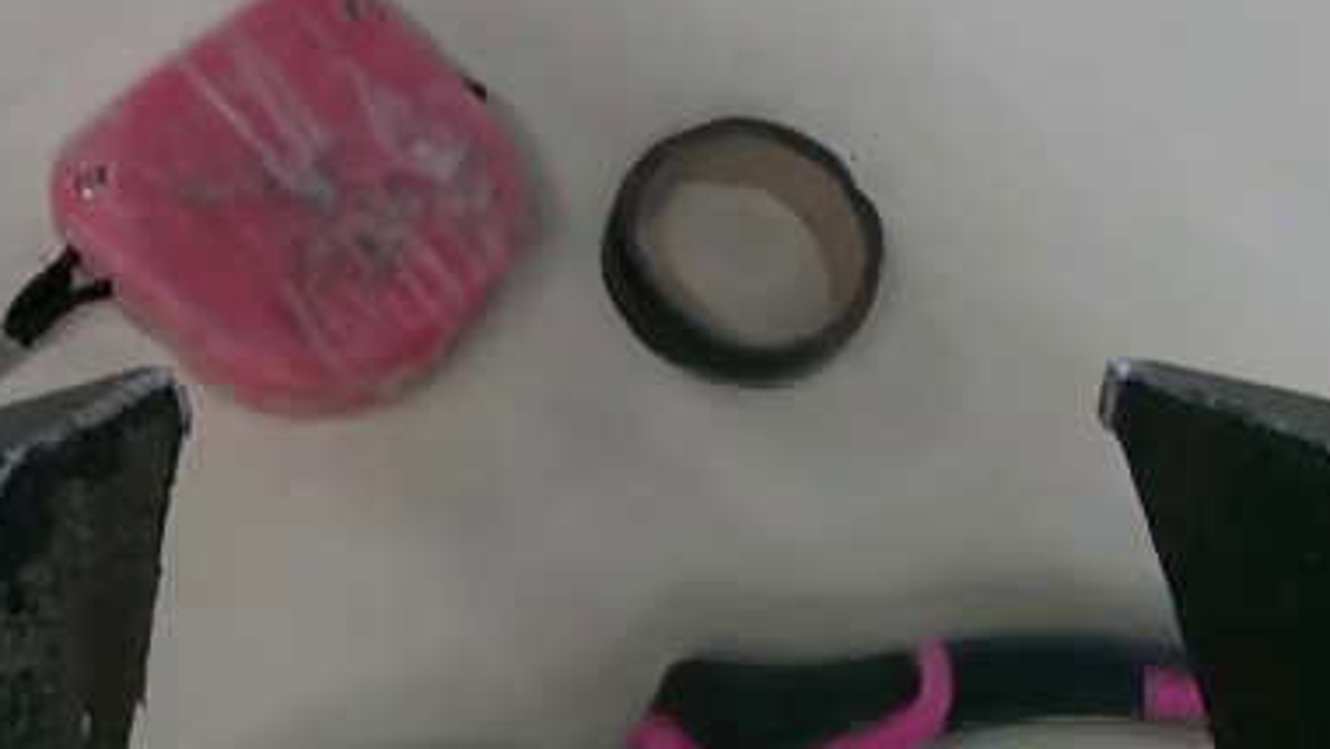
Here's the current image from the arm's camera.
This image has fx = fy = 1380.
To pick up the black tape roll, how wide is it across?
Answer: 1.7 inches
